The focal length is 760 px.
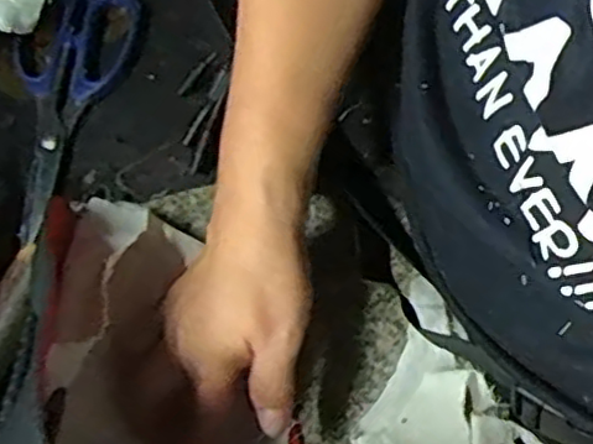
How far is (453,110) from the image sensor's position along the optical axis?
0.287 meters

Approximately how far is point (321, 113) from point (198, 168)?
0.166 m

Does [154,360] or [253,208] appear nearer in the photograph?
[253,208]

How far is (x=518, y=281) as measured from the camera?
27.5 cm

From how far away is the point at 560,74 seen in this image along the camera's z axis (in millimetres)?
210

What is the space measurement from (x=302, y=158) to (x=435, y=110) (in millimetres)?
78

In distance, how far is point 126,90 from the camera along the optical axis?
538mm

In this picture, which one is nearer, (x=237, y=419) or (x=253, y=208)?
(x=253, y=208)

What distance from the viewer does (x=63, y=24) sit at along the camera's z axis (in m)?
0.548

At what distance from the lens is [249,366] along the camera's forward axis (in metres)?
0.378

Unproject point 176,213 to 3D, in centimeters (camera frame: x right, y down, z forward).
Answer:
(-6.8, -0.4, 47.9)

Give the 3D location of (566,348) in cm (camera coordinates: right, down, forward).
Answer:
(10.2, 4.8, 27.4)

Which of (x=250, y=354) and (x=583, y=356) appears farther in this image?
(x=250, y=354)

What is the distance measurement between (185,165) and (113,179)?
0.153ft

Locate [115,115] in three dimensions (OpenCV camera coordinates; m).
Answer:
(-0.112, -0.068, 0.536)

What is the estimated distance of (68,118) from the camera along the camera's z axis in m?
0.535

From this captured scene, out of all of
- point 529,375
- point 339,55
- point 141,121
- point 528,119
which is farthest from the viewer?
point 141,121

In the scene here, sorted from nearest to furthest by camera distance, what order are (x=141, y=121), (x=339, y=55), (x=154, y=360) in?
(x=339, y=55) → (x=154, y=360) → (x=141, y=121)

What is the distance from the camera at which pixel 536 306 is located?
10.79 inches

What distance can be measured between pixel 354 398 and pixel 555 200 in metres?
0.207

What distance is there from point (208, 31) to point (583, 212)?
1.163ft

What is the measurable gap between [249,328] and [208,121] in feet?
0.581

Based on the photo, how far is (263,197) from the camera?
1.158 ft
